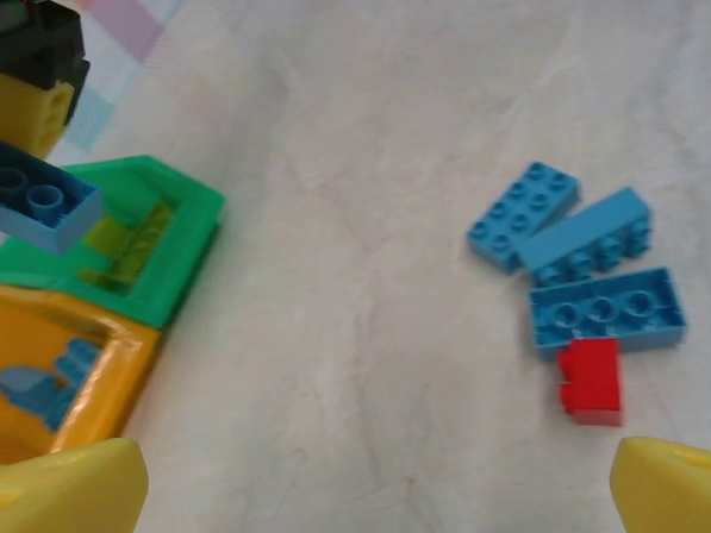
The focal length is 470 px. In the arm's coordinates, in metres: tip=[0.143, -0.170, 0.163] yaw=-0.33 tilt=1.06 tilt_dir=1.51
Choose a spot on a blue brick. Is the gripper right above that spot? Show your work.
Blue brick: pixel (610, 231)
Spot straight below the gripper: (517, 521)
Error right in the picture ≈ 0.069 m
Error up in the picture ≈ 0.121 m
Picture right, in the arm's axes = (cos(yaw), sin(yaw)) = (cos(-0.33), sin(-0.33)) = (0.946, -0.324)
Picture up, in the arm's axes = (-sin(yaw), cos(yaw)) = (0.324, 0.946)
Move = error right × picture right + error up × picture up = 0.069 × (0.946, -0.324) + 0.121 × (0.324, 0.946) = (0.104, 0.092) m
Goal = tip + move = (0.143, -0.170) + (0.104, 0.092) = (0.247, -0.078) m
Length of the move = √(0.104² + 0.092²) = 0.139 m
Lined up (within 0.02 m)? 0.139 ≥ 0.02, so no
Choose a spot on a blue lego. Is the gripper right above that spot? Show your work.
Blue lego: pixel (543, 195)
Spot straight below the gripper: (517, 521)
Error right in the picture ≈ 0.043 m
Error up in the picture ≈ 0.161 m
Picture right, in the arm's axes = (cos(yaw), sin(yaw)) = (cos(-0.33), sin(-0.33)) = (0.946, -0.324)
Picture up, in the arm's axes = (-sin(yaw), cos(yaw)) = (0.324, 0.946)
Move = error right × picture right + error up × picture up = 0.043 × (0.946, -0.324) + 0.161 × (0.324, 0.946) = (0.093, 0.138) m
Goal = tip + move = (0.143, -0.170) + (0.093, 0.138) = (0.236, -0.032) m
Length of the move = √(0.093² + 0.138²) = 0.166 m
Lined up (within 0.02 m)? 0.166 ≥ 0.02, so no
